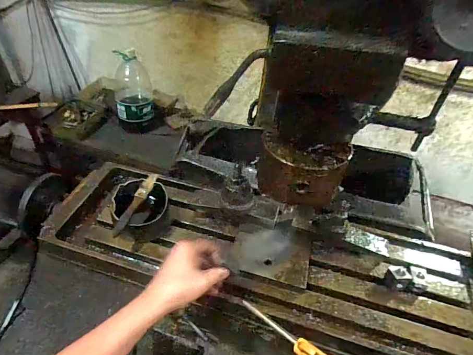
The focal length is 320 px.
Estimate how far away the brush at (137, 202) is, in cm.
57.1
